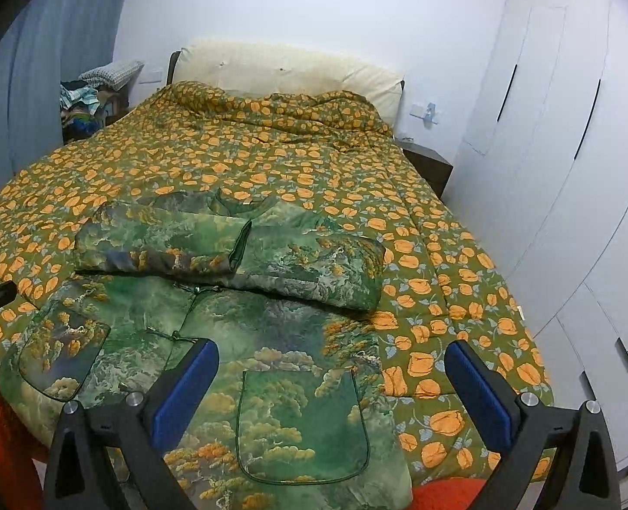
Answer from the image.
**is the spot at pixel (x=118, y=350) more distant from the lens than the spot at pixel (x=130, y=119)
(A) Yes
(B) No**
(B) No

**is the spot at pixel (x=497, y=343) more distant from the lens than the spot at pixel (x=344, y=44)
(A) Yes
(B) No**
(B) No

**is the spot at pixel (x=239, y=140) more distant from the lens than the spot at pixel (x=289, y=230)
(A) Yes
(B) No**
(A) Yes

